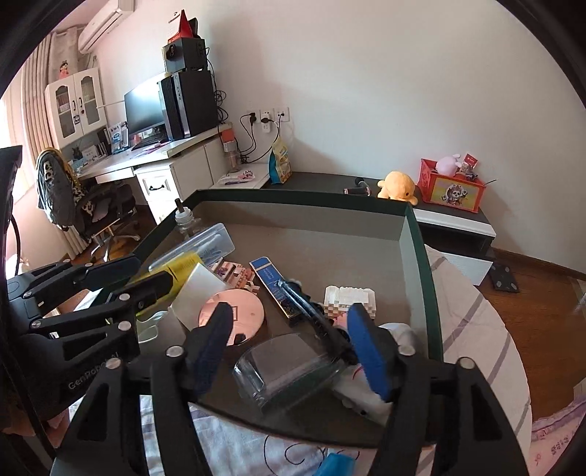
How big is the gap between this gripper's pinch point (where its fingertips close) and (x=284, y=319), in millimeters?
63

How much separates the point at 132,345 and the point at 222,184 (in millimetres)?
1144

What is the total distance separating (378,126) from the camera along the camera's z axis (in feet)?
3.163

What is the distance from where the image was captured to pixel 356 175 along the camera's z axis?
118.1cm

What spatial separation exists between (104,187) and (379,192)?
1.723 metres

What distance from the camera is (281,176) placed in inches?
44.81

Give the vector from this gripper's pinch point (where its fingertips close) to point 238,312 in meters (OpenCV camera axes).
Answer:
(-0.033, 0.004, 0.011)

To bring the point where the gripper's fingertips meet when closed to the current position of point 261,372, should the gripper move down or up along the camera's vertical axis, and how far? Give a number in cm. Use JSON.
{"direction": "down", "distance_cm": 3.0}

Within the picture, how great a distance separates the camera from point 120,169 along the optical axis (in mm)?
945

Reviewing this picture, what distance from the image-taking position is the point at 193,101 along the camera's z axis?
0.892 m

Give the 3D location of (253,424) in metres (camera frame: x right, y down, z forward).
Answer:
(-0.018, 0.089, 0.089)

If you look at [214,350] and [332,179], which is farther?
[332,179]

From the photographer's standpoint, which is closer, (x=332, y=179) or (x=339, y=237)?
(x=339, y=237)

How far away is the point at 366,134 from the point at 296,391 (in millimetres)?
1203

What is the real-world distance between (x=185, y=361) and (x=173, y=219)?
22.8 centimetres

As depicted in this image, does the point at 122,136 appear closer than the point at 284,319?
No

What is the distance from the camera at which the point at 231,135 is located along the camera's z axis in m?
1.138

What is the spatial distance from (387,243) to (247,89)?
48.43 inches

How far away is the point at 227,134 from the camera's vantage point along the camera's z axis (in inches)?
44.53

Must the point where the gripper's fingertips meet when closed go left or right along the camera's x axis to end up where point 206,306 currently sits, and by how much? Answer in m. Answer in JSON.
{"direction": "left", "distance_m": 0.058}

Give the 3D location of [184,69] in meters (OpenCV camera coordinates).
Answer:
(-0.526, -0.912, 0.767)

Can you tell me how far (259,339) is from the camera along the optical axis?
0.133 meters

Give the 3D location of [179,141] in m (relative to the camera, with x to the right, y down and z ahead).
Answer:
(-0.550, -0.554, 0.948)

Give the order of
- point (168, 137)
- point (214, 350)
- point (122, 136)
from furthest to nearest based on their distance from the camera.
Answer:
point (122, 136) → point (168, 137) → point (214, 350)

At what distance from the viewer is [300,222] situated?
281 millimetres

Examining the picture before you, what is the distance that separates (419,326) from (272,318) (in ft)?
0.402

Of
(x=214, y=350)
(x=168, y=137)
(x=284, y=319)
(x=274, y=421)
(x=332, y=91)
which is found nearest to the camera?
(x=214, y=350)
